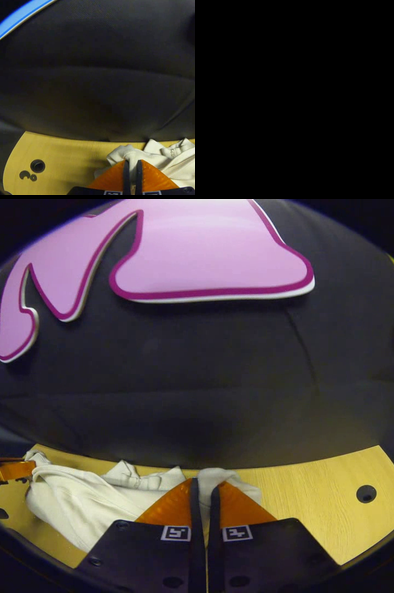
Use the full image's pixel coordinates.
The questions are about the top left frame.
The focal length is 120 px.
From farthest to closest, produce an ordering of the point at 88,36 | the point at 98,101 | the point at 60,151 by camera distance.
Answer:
the point at 60,151 → the point at 98,101 → the point at 88,36

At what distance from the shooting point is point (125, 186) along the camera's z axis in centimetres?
6.3

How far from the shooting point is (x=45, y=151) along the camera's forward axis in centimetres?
30.2

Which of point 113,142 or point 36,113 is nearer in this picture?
point 36,113

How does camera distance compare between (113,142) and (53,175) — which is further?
(113,142)

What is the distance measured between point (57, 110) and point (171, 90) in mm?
195

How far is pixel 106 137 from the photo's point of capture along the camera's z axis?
267 millimetres

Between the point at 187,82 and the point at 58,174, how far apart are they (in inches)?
14.17

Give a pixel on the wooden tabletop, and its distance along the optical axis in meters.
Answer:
(66,157), 0.279 meters

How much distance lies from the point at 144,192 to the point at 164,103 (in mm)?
147

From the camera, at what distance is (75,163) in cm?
26.1

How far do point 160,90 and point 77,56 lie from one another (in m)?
0.121

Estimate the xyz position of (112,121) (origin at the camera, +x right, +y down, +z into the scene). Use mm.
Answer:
(28, 50, 209)

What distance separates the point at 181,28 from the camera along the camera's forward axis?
7.6 centimetres

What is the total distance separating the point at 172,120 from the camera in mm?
180

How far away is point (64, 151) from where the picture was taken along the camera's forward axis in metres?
0.302

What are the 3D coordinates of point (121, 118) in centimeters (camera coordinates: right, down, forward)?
(4.3, 4.2, 19.8)

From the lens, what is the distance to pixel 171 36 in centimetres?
8.8
